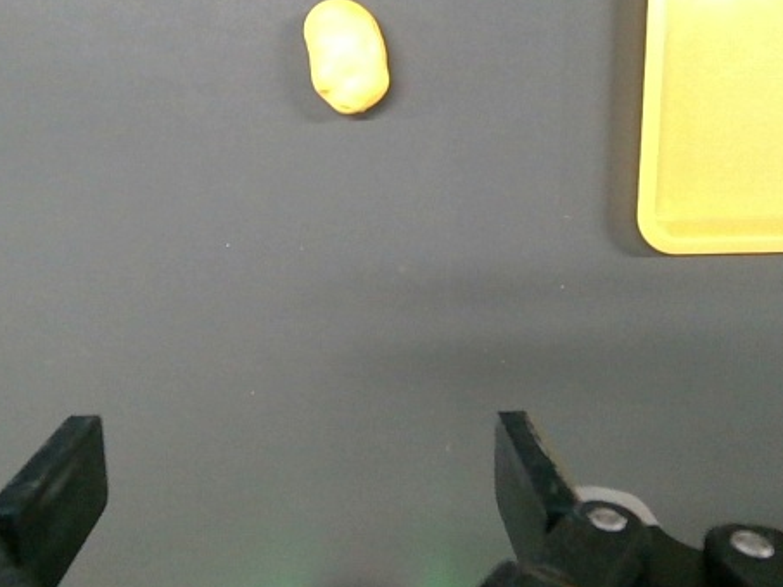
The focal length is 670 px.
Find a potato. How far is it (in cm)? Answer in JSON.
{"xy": [348, 56], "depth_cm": 53.0}
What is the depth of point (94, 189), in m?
0.60
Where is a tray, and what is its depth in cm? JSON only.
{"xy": [773, 92], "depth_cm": 57.3}
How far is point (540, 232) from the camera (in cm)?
60.1
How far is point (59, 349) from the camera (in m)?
0.63
